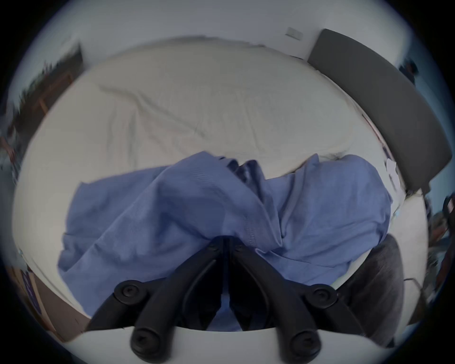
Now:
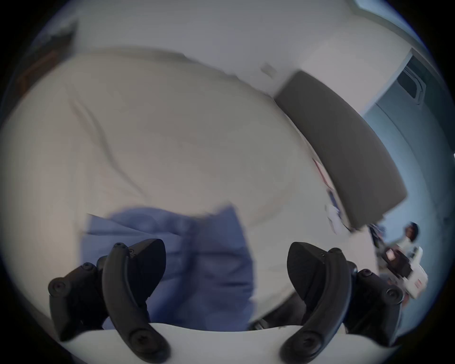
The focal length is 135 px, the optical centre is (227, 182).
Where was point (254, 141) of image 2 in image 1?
[304, 91]
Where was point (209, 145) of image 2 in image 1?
[262, 90]
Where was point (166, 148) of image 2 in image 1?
[217, 93]
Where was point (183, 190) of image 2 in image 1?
[246, 124]
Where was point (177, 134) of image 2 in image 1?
[226, 83]
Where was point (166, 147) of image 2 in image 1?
[217, 92]
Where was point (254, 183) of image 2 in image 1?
[318, 124]
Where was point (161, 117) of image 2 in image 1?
[203, 74]
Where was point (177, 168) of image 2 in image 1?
[234, 106]
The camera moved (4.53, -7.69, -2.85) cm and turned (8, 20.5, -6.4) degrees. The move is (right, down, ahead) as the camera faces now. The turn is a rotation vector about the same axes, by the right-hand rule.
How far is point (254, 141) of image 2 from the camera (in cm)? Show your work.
Same point in image 1: (304, 91)
Lens distortion: too large to triangulate
Estimated depth ≈ 47.7 cm
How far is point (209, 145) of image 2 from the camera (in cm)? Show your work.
Same point in image 1: (262, 90)
Lens distortion: too large to triangulate
Estimated depth ≈ 33.2 cm
